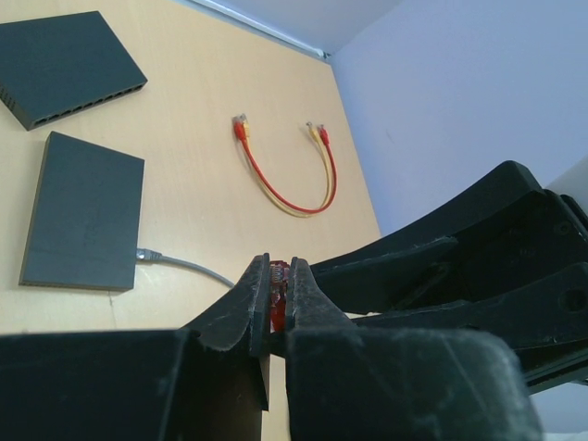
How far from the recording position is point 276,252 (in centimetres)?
58.5

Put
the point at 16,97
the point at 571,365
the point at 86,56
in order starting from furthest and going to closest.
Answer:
1. the point at 86,56
2. the point at 16,97
3. the point at 571,365

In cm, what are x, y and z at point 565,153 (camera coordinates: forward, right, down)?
(60.9, 46.2, -11.4)

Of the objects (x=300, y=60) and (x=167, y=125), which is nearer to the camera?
(x=167, y=125)

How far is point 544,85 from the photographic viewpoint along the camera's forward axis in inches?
24.51

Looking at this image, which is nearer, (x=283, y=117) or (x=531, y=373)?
(x=531, y=373)

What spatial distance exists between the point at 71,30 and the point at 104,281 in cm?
29.6

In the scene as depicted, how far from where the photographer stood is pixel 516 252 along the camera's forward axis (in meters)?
0.15

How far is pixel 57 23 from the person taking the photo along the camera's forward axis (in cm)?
41.2

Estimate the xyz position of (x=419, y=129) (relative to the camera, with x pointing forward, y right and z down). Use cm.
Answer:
(77.4, 26.8, -19.5)

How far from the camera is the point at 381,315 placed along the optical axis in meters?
0.14

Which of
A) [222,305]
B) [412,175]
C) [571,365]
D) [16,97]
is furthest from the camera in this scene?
[412,175]

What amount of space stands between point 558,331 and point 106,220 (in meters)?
0.40

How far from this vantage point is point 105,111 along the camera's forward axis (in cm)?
45.0

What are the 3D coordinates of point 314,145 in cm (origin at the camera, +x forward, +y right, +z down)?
(74.6, 4.2, -15.3)

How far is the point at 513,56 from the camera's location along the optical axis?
0.65m

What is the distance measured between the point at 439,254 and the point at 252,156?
48.7cm

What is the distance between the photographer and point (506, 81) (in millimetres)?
661

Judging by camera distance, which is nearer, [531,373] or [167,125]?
[531,373]

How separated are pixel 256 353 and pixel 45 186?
1.212 feet

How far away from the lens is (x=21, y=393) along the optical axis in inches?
1.20

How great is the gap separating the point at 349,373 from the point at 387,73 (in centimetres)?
88.0

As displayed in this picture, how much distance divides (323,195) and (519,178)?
0.58m
